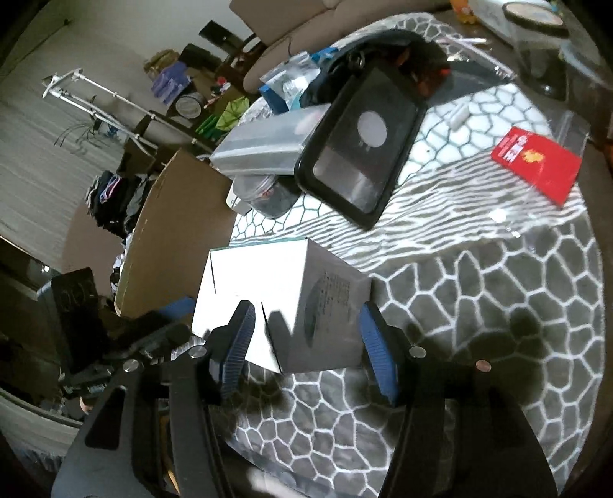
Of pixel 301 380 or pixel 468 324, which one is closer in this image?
pixel 468 324

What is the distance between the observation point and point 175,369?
6.6cm

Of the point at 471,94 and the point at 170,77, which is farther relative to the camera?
the point at 170,77

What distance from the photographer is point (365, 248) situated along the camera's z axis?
221 millimetres

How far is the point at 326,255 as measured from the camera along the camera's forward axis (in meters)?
0.150

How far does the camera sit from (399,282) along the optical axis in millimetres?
189

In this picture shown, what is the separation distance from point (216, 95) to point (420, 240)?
171.7 cm

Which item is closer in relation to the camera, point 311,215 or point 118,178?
point 311,215

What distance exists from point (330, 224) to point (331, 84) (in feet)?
0.504

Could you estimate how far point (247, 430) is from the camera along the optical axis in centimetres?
22.5

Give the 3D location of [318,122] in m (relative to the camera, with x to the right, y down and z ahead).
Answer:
(0.014, -0.118, 0.205)

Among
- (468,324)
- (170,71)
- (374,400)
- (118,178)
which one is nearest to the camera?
(468,324)

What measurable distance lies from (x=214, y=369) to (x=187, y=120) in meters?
2.186

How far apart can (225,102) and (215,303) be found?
5.152ft

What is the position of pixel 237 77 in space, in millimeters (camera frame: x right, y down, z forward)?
(-384, -965, 1063)

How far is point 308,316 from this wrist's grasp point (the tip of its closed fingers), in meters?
0.008

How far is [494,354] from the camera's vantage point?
0.375 feet

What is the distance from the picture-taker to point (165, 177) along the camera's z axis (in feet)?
1.039

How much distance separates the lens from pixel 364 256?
220 mm

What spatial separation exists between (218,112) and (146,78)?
3.271 feet

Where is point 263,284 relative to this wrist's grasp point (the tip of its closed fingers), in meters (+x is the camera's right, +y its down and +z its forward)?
(-0.028, -0.012, 0.020)

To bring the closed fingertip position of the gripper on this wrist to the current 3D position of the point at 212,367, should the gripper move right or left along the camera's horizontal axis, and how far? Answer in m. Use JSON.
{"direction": "left", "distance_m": 0.034}

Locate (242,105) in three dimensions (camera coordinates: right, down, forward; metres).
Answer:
(-0.399, -0.910, 1.300)

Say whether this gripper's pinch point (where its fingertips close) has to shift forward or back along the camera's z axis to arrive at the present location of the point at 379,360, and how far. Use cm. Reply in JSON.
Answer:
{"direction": "back", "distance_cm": 4.6}

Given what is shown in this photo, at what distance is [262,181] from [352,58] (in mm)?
180

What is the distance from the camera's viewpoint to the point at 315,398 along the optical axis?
19.3cm

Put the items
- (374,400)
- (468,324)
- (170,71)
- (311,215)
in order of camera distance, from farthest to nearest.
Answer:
(170,71) → (311,215) → (374,400) → (468,324)
